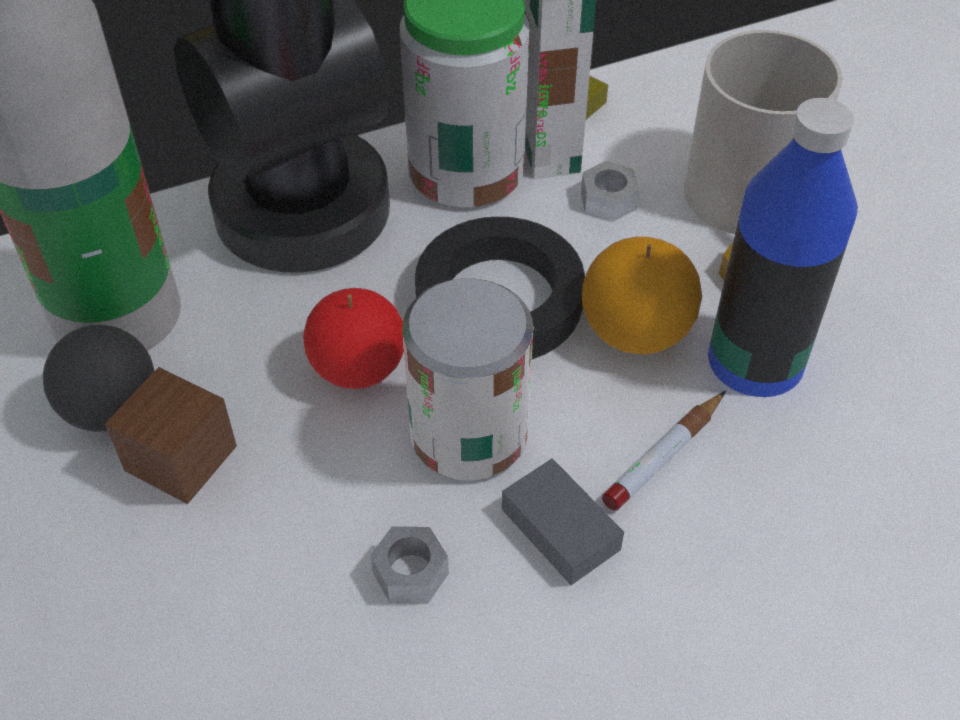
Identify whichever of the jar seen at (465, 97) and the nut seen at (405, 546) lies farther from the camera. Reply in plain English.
The more distant is the jar.
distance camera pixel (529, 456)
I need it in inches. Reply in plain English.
Looks like 29.4 inches.
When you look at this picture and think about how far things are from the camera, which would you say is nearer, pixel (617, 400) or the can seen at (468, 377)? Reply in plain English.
It looks like the can seen at (468, 377) is nearer.
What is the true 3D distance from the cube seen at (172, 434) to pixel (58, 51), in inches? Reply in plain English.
8.7 inches
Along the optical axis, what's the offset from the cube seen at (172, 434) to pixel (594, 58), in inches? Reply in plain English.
50.4 inches farther.
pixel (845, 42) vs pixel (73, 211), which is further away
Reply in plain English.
I think pixel (845, 42).
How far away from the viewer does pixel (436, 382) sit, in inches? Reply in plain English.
The depth is 26.0 inches.
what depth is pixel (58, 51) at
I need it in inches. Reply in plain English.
Pixel (58, 51) sits about 24.5 inches away.
